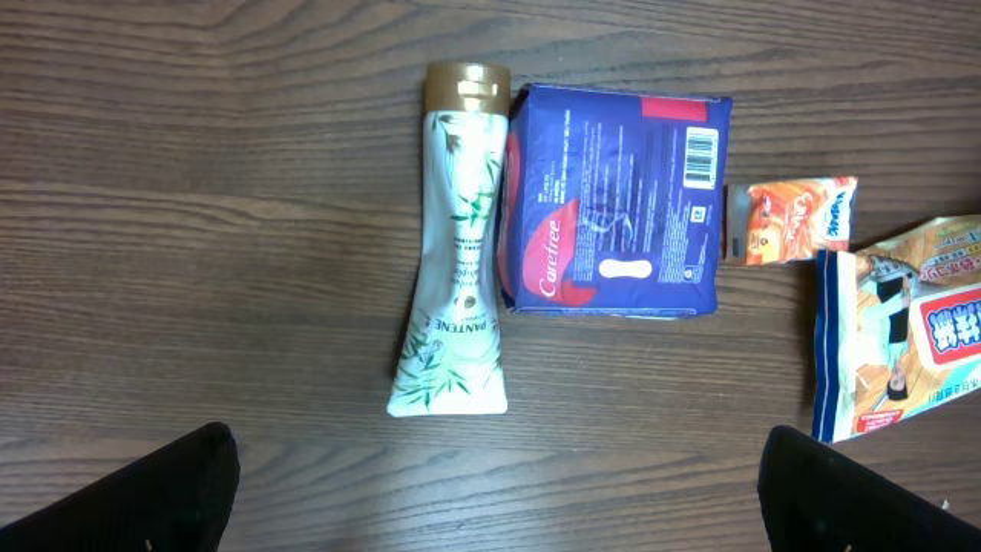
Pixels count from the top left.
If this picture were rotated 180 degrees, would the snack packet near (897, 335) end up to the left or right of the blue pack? left
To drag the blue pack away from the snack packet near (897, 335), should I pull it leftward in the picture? yes
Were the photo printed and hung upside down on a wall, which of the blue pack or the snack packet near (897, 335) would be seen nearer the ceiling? the snack packet
